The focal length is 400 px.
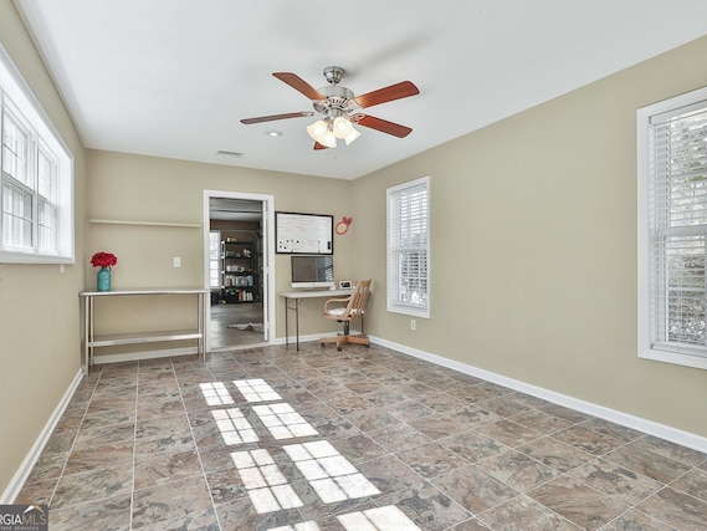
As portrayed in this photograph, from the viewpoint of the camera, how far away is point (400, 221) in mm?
5197

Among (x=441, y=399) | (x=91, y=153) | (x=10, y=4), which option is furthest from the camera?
(x=91, y=153)

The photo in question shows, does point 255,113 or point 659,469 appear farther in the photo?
point 255,113

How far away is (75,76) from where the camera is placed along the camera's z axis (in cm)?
292

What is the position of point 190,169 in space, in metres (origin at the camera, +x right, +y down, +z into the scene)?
(-2.06, -1.21, 5.13)

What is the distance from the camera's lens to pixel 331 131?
2.95 m

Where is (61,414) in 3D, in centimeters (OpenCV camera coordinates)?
(-216, 110, 303)

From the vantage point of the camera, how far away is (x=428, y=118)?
12.0ft

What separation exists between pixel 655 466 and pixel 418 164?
362cm

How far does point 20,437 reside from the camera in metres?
2.12

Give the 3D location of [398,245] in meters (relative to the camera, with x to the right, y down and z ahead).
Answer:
(0.59, -0.26, 5.23)

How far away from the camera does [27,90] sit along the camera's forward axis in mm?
2219

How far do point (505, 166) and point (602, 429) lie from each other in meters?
2.28

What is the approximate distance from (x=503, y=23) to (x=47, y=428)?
3764mm

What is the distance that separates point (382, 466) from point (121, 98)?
3.39 meters

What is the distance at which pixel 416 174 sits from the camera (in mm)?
4801

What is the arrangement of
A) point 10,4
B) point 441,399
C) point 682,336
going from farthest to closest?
point 441,399
point 682,336
point 10,4

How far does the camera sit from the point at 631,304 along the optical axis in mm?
2668

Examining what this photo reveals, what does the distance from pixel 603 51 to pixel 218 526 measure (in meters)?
3.40

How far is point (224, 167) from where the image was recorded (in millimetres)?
5310

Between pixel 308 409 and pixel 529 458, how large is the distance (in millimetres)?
1615

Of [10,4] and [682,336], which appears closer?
[10,4]

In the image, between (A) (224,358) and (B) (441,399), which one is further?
(A) (224,358)
